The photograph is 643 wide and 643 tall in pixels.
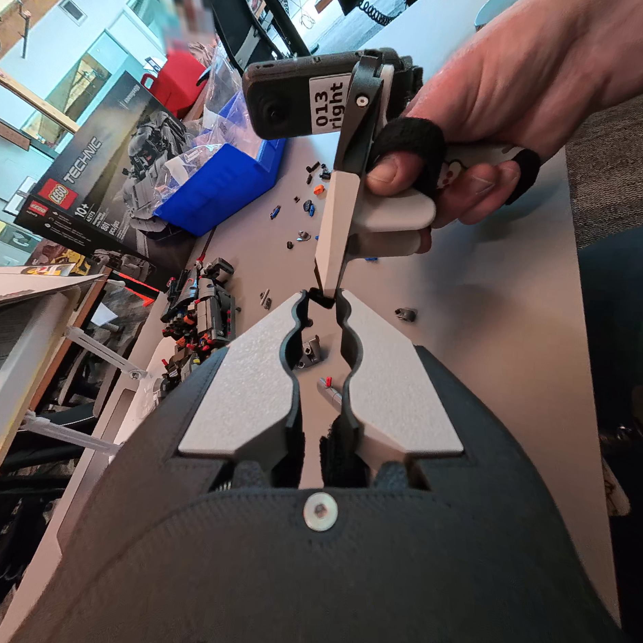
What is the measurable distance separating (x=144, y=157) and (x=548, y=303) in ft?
2.506

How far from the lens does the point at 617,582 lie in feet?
0.374

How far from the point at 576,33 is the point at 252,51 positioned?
2.608 m

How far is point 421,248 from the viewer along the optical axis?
186mm

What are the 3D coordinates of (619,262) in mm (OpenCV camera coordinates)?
(252, -50, 230)

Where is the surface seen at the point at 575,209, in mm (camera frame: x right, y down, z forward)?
(796, -349, 851)

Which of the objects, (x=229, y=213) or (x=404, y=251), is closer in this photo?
(x=404, y=251)

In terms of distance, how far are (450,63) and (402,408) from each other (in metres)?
0.177

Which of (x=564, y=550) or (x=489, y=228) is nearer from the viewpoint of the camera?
(x=564, y=550)

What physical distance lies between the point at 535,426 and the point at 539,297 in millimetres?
79

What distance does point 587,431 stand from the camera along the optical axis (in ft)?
0.446

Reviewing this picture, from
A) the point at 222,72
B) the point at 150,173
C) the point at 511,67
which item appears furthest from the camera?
the point at 150,173

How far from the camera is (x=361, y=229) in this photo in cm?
14.8

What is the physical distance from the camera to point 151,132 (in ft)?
2.044

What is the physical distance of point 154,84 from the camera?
2.120 meters

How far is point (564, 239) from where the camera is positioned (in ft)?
0.580

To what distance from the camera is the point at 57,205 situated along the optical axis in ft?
1.562

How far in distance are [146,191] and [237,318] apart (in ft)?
1.396

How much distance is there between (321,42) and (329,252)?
4.160 meters

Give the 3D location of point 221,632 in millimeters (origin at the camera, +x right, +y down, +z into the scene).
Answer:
(-13, 42, 37)

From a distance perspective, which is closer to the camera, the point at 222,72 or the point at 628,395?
the point at 628,395

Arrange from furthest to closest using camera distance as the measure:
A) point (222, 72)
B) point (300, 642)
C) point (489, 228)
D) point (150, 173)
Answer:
point (150, 173)
point (222, 72)
point (489, 228)
point (300, 642)

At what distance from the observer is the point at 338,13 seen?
2.972 m
